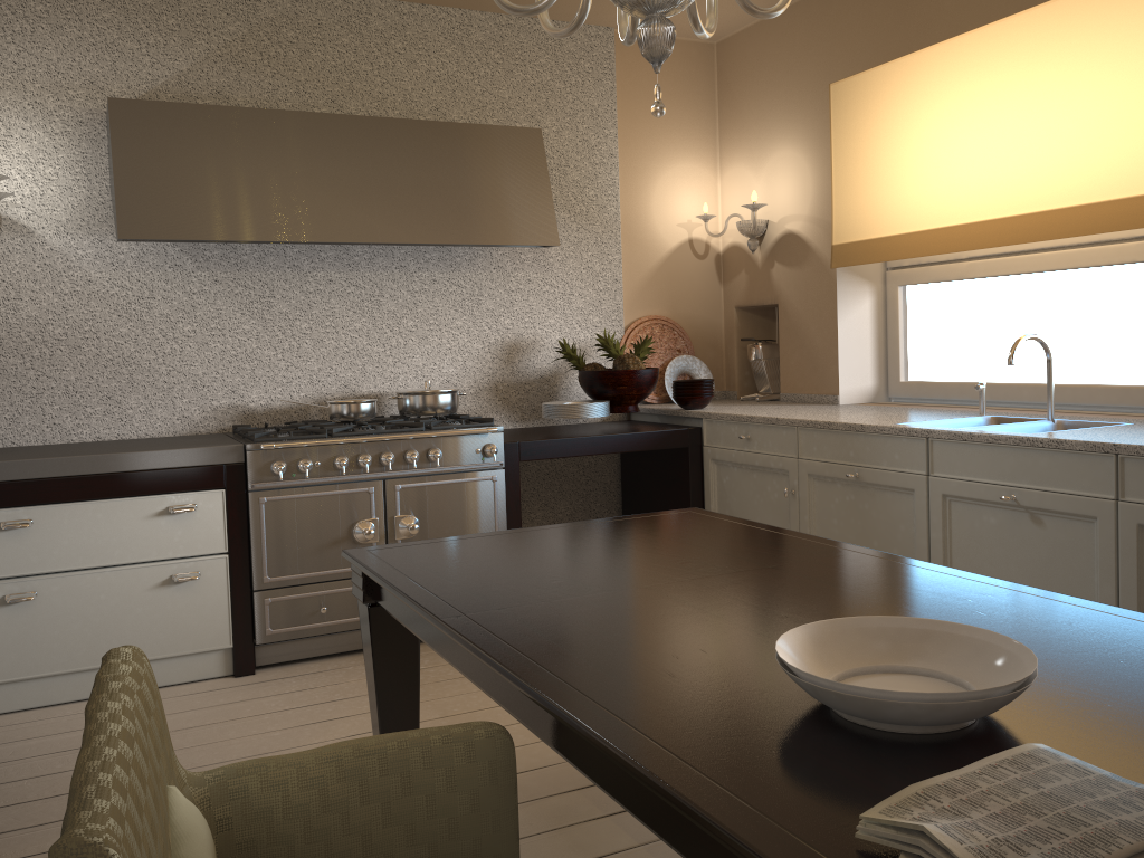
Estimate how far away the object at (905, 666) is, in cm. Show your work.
Opposite edges: (774, 648), (1037, 671)
Real size ≈ 30.1 cm
Size in pixels = √((1037 − 774)² + (671 − 648)²) = 264 px
Focal length ≈ 990 px
Distance = focal length × real size ÷ size in pixels = 990 × 30.1 ÷ 264 = 112.9 cm
